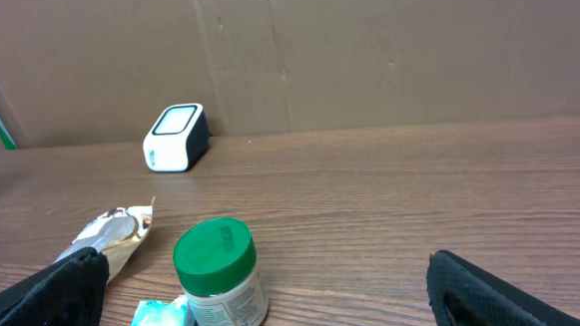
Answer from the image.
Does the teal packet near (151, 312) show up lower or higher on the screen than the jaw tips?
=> lower
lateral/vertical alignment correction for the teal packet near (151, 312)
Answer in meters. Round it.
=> 0.11 m to the left; 0.17 m down
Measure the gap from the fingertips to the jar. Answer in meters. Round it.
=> about 0.18 m
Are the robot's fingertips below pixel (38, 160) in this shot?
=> yes
